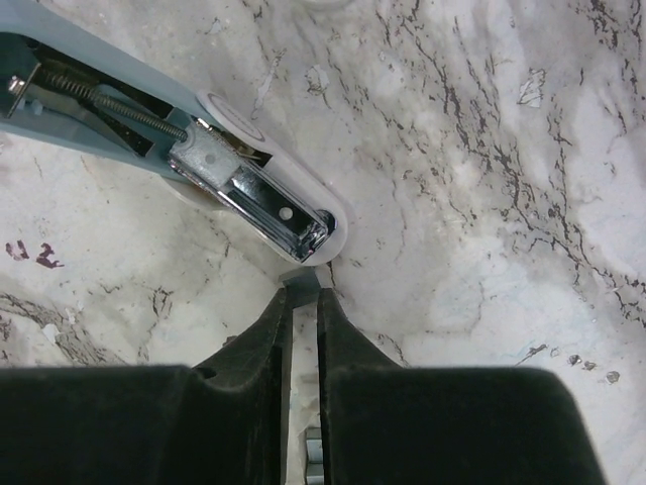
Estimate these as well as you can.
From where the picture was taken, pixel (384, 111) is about 13.0 centimeters away.
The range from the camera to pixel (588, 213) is 13.9 centimeters.
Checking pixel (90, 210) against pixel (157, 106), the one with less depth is pixel (157, 106).
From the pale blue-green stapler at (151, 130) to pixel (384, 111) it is 7.1 centimeters.
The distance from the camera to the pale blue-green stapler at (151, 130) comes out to 10.4 centimeters.
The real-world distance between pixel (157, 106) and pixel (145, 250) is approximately 6.6 centimeters.
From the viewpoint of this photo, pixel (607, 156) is 13.2 centimeters away.
